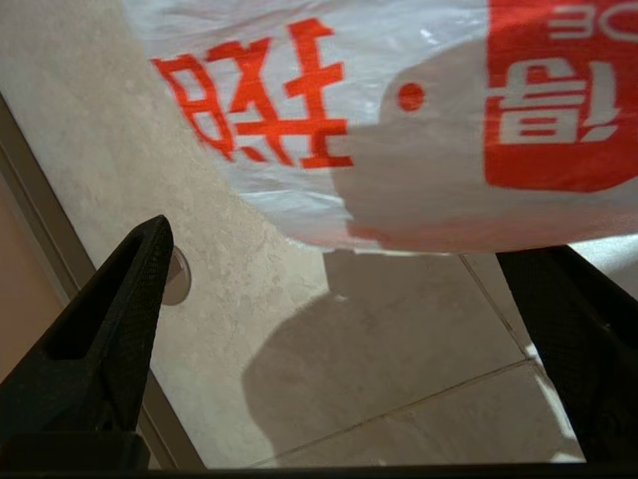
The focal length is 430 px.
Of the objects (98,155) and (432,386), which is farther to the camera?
(98,155)

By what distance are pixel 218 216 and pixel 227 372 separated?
0.449 ft

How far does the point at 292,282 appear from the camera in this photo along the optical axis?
1.108 feet

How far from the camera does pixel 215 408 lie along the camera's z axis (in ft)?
1.275

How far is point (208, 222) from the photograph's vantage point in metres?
0.359

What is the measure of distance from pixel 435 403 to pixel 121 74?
37.0 centimetres

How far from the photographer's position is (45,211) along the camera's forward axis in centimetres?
41.7

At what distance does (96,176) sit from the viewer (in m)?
0.402

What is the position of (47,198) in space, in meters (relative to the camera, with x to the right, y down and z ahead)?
(-0.276, -0.042, 0.425)

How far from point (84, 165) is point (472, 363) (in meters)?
0.379

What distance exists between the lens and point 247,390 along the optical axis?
1.218 ft

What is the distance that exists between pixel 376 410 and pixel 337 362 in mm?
45

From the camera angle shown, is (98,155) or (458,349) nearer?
(458,349)

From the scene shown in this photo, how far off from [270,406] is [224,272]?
12.0 centimetres

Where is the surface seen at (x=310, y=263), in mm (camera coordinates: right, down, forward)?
(-8, 18, 331)

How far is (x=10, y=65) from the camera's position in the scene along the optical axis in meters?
0.427

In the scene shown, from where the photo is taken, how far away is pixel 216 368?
38.0 centimetres

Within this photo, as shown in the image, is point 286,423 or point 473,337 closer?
point 473,337

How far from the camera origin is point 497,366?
0.948ft

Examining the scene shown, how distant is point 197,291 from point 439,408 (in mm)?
214

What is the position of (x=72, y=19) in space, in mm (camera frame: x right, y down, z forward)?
(-227, -202, 386)
